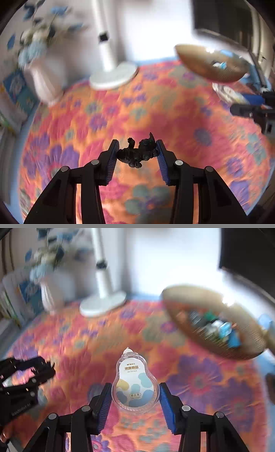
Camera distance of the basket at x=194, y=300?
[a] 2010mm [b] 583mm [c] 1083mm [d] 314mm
[d]
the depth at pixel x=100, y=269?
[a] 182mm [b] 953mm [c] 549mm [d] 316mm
[d]
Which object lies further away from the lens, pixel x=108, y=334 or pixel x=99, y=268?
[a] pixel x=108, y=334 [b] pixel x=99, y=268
[b]
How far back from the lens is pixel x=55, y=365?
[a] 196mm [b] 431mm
[a]
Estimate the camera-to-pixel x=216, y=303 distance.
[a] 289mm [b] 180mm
[a]
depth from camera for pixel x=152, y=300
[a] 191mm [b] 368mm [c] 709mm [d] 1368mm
[b]
